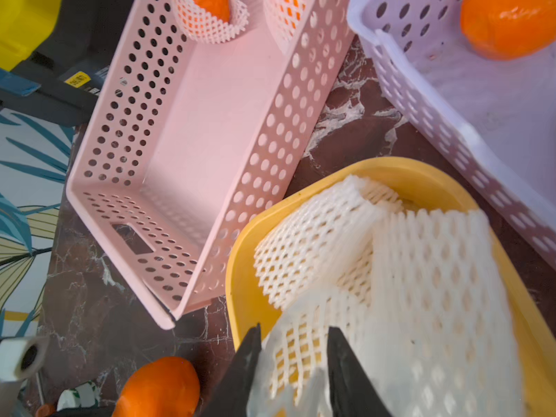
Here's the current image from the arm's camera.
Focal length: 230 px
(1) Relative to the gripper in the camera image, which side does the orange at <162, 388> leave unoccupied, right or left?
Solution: Right
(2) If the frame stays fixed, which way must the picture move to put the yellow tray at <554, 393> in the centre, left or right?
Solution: Left
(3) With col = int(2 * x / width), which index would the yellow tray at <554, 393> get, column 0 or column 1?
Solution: Column 1
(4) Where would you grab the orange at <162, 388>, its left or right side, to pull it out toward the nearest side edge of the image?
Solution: Left
